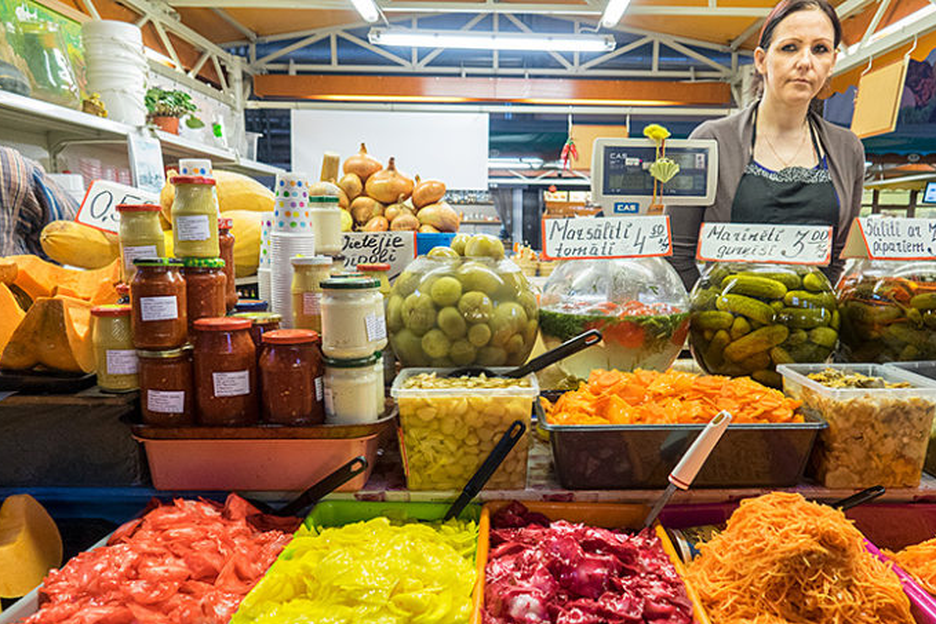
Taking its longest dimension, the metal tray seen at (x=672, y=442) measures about 35.6 centimeters.
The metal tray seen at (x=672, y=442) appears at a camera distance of 105.1 centimeters.
